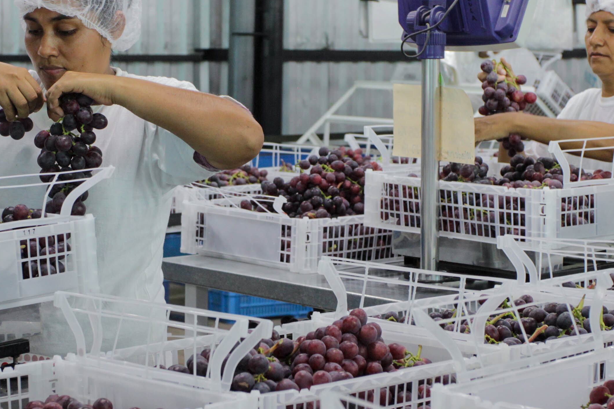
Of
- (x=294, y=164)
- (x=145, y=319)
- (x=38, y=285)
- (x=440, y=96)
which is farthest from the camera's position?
(x=294, y=164)

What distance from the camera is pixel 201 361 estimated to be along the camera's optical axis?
1.53m

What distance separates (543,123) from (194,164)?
113 centimetres

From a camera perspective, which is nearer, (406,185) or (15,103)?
(15,103)

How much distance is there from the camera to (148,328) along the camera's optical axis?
212cm

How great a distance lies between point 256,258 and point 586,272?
0.95 meters

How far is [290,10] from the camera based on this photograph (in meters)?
7.82

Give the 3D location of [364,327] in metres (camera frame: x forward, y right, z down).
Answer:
(1.60, 0.08, 0.17)

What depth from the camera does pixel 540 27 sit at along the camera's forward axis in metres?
5.97

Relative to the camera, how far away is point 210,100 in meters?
2.03

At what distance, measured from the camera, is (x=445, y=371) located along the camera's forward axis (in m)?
1.60

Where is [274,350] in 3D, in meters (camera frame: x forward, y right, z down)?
(1.61, -0.05, 0.21)

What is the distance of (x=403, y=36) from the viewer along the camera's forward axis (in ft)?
8.16

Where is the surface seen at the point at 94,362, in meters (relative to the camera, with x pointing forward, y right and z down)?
(1.56, -0.30, 0.22)

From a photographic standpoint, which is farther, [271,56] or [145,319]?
[271,56]

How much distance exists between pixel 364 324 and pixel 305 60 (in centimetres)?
634

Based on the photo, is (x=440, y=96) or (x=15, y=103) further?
(x=440, y=96)

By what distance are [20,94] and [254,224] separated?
3.42 feet

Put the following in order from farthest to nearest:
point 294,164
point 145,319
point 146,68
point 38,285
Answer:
point 146,68 > point 294,164 > point 38,285 > point 145,319

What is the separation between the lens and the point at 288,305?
4.01m

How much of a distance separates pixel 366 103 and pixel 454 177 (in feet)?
18.2

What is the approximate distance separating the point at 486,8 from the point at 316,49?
5608mm

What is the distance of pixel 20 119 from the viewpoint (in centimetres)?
204
